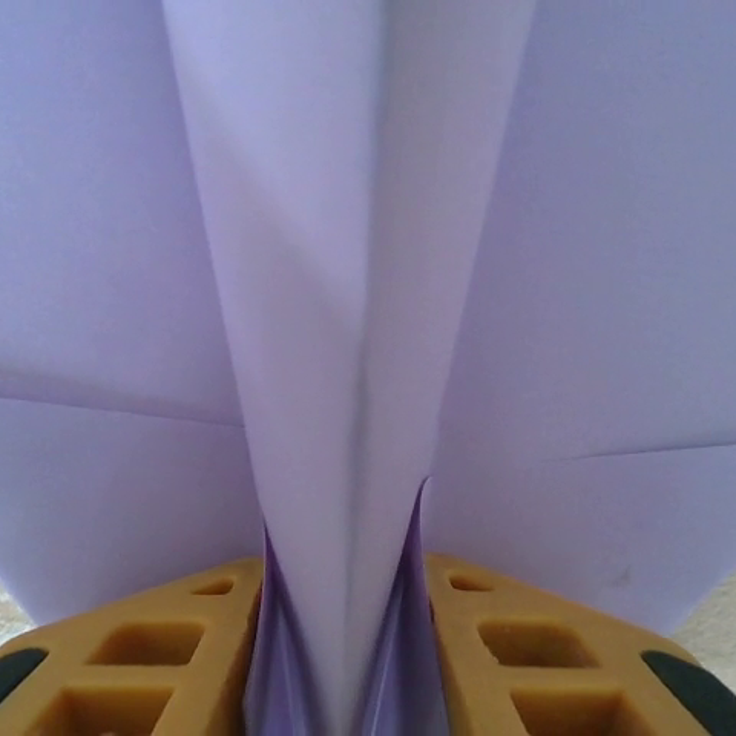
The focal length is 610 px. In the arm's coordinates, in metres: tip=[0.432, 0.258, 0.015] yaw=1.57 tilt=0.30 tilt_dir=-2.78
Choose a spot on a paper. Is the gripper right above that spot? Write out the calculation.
Paper: pixel (209, 269)
Going straight down, the gripper lands at: (344, 582)
Error right in the picture ≈ -0.020 m
Error up in the picture ≈ 0.048 m
Picture right, in the arm's axes = (cos(yaw), sin(yaw)) = (cos(1.57), sin(1.57)) = (0.001, 1.000)
Picture up, in the arm's axes = (-sin(yaw), cos(yaw)) = (-1.000, 0.001)
Move = error right × picture right + error up × picture up = -0.020 × (0.001, 1.000) + 0.048 × (-1.000, 0.001) = (-0.048, -0.020) m
Target = tip + move = (0.432, 0.258) + (-0.048, -0.020) = (0.384, 0.238) m
Distance to move = √((-0.048)² + (-0.020)²) = 0.052 m
Lined up (within 0.02 m)? 0.052 ≥ 0.02, so no
